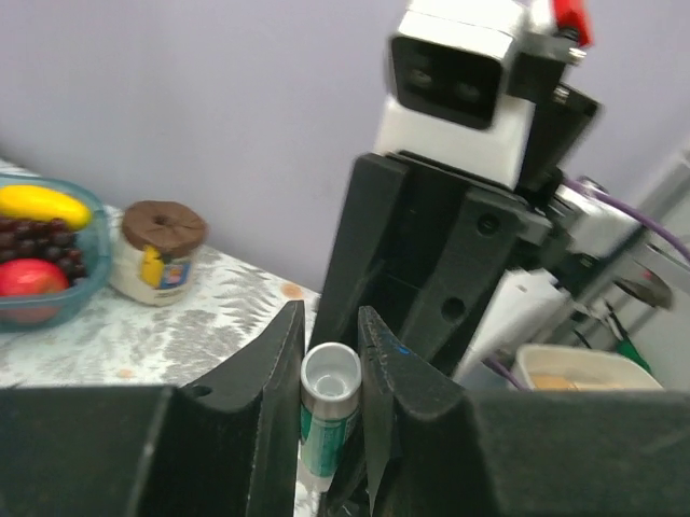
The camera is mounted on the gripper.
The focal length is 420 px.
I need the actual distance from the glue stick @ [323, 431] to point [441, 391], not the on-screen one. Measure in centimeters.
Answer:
Just about 5.8 cm.
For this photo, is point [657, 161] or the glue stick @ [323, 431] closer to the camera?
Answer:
Closer: the glue stick @ [323, 431]
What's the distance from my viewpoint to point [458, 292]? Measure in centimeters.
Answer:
15.1 cm, roughly.
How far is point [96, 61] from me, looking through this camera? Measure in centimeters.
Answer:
It's 65.2 cm away.
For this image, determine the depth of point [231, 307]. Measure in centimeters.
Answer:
67.4 cm or so.
